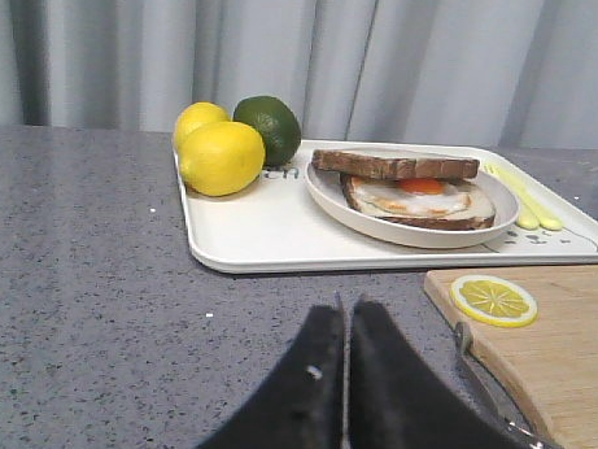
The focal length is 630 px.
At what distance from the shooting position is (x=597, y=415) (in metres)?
0.34

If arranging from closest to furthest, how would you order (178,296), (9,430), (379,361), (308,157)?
(379,361), (9,430), (178,296), (308,157)

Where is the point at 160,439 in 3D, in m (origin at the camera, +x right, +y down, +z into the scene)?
(-0.065, 0.101, 0.313)

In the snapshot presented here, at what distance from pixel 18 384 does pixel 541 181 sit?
1.894 feet

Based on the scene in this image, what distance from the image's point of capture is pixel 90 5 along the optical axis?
0.67 metres

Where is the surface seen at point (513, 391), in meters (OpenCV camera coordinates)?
(0.123, 0.095, 0.363)

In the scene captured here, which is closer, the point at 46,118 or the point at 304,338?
the point at 304,338

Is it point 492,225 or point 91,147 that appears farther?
point 91,147

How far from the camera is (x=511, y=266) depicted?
51.9cm

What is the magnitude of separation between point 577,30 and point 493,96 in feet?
0.46

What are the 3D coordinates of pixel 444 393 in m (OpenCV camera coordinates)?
(0.020, 0.023, 0.085)

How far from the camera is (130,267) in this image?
0.45 m

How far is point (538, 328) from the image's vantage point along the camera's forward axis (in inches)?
16.02

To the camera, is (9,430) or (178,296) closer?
(9,430)

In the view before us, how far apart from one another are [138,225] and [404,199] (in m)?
0.22

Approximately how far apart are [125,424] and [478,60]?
647 millimetres

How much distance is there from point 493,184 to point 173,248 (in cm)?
31.7

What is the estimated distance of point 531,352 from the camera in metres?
0.38

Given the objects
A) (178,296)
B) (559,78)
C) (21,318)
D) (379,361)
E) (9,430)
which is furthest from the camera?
(559,78)

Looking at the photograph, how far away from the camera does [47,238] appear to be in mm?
479

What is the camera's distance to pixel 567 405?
34.1 centimetres

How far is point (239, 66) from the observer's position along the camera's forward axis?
0.73 m

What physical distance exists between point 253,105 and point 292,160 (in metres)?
0.08
